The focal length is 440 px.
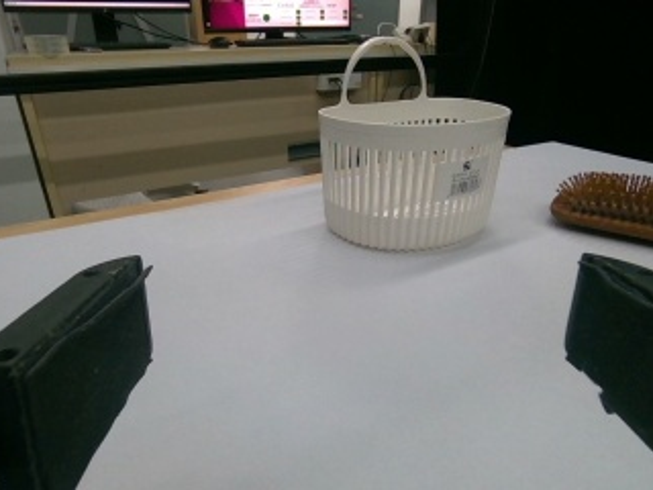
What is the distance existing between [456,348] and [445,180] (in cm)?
13.5

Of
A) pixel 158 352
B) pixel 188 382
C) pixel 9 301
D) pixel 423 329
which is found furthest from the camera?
pixel 9 301

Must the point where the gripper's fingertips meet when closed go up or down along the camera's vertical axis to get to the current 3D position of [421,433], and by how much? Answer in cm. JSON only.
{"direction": "down", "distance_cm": 7.5}

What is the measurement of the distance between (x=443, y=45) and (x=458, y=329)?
1416 millimetres

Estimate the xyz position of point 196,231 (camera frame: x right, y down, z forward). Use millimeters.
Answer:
(-118, -12, 396)

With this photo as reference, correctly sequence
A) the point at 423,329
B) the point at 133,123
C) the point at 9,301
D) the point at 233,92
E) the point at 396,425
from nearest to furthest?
the point at 396,425 → the point at 423,329 → the point at 9,301 → the point at 133,123 → the point at 233,92

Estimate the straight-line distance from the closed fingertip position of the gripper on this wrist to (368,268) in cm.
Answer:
22.4

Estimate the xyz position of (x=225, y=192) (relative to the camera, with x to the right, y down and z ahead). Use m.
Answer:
(-0.128, -0.066, 0.556)

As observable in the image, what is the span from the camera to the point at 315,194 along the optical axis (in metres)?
0.488

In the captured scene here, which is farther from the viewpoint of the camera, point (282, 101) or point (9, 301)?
point (282, 101)

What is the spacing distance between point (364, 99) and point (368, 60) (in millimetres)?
396

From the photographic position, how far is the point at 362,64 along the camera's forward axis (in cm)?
129.4

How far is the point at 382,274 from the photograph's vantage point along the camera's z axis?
0.327 meters

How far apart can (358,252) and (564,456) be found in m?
0.205

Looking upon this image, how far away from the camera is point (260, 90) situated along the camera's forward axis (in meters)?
1.487

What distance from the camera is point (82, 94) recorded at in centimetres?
123.7

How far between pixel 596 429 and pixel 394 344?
0.100 m

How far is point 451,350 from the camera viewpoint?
24.8cm

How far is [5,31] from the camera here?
118.0 cm

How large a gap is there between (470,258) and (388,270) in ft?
0.226

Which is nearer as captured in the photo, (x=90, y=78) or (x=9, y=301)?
(x=9, y=301)

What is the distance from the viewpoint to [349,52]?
157.2 centimetres

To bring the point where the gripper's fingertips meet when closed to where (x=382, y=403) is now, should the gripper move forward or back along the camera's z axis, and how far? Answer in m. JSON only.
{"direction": "forward", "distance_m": 0.098}

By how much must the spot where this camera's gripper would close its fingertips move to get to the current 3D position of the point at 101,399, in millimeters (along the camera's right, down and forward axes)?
(-42, 18, -43)

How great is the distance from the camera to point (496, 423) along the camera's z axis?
20.1cm

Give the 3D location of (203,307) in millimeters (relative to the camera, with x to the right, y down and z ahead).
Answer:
(-81, 41, 286)

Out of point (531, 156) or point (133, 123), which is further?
point (133, 123)
